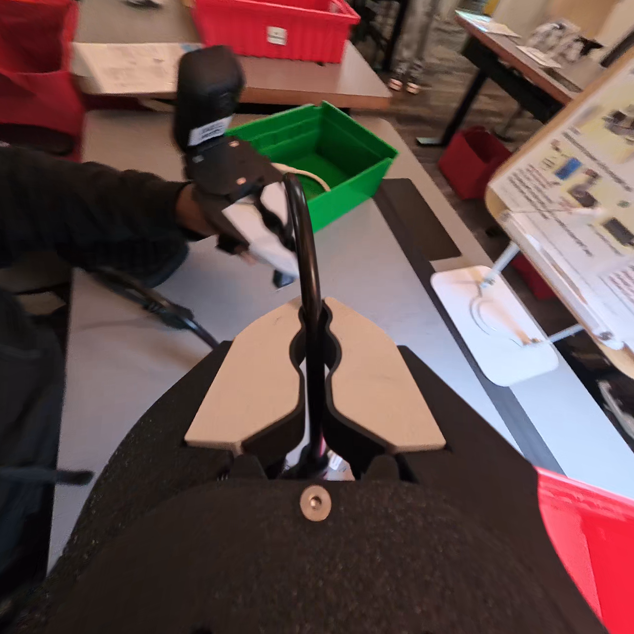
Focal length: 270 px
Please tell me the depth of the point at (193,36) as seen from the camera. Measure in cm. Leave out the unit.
71.0
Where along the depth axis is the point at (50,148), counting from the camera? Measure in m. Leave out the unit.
0.572
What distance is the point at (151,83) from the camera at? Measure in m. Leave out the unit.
0.566
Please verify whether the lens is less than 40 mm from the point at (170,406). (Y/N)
N
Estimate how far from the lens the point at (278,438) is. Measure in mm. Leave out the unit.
68
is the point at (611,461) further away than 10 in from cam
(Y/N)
Y
